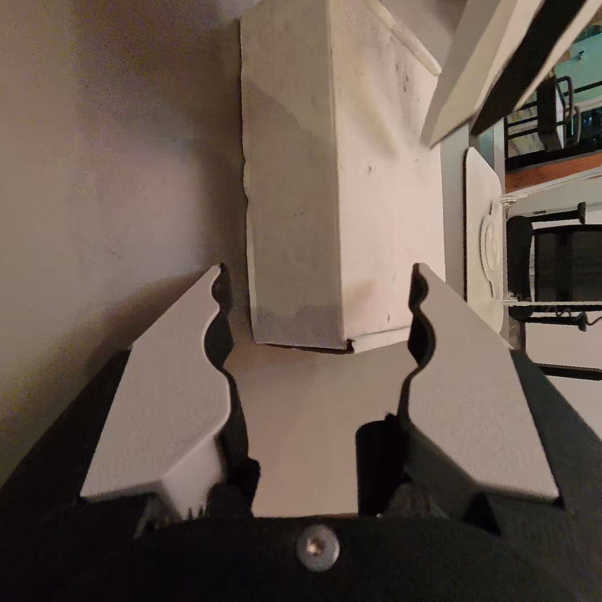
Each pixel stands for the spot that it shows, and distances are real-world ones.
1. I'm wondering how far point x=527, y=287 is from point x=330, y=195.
182.1 centimeters
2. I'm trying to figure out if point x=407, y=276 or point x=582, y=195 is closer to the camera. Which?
point x=407, y=276
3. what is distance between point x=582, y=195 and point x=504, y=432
425.2 centimeters
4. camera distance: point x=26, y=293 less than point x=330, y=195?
yep
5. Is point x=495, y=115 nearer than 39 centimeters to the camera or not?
yep
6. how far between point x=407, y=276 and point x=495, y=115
9.6 centimeters
